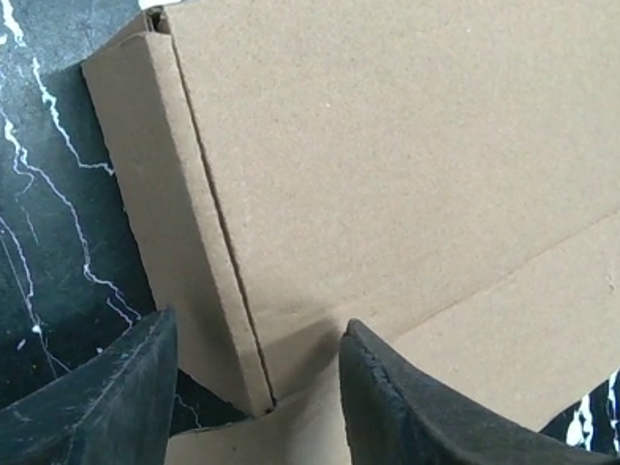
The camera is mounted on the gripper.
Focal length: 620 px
In this picture, how far from the camera is pixel column 105, row 97 (inches)? A rough figure will do. Write numbers in words.
=> six inches
Any idea how far pixel column 60, row 177 is from pixel column 105, row 97 (inches)? A rough figure will do. Write numbers in words.
=> one inch
From the camera, how far is pixel column 60, row 177 (inches)? A rough figure will do. Write numbers in words.
=> six inches
Measure pixel column 606, row 233 to pixel column 7, row 11, straight line. Answer in inches. A rough figure will do. Write numbers in words.
=> eight inches
What's the camera's distance to pixel column 7, row 11 (inches)? A rough figure will do. Write numbers in words.
=> six inches
